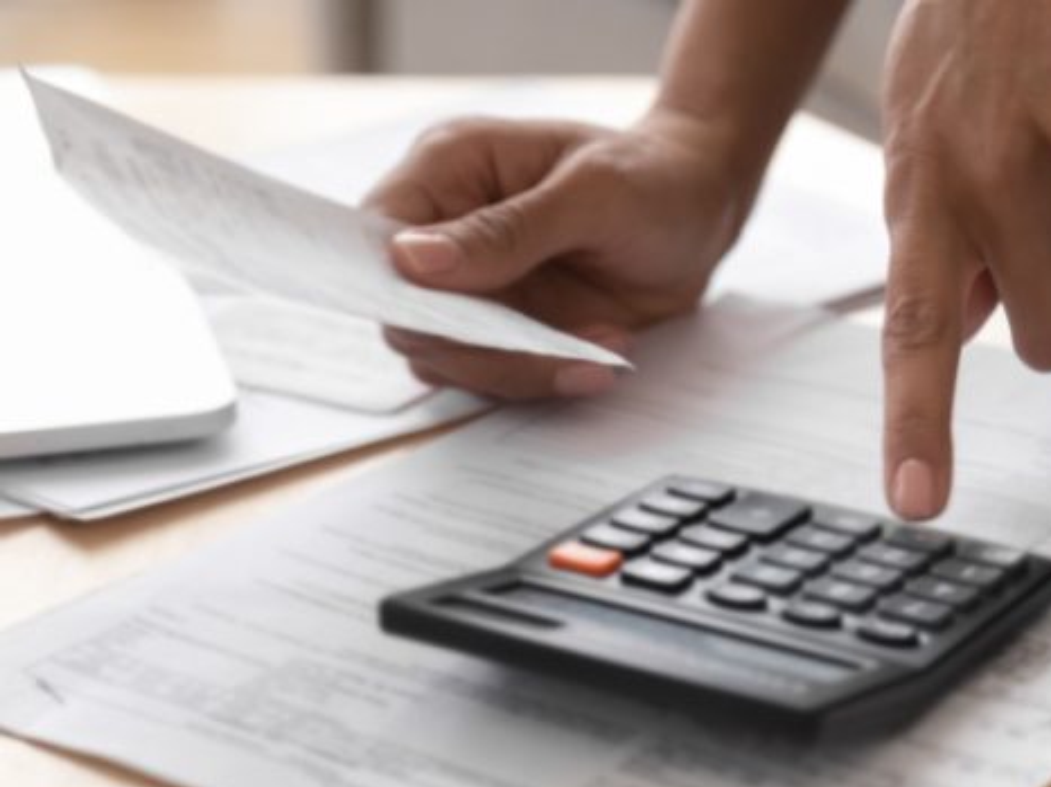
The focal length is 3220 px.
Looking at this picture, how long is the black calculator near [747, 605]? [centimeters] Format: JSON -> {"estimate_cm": 15.1}
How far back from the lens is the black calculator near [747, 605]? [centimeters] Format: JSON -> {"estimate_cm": 74.0}
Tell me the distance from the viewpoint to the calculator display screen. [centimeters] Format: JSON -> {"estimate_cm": 72.7}
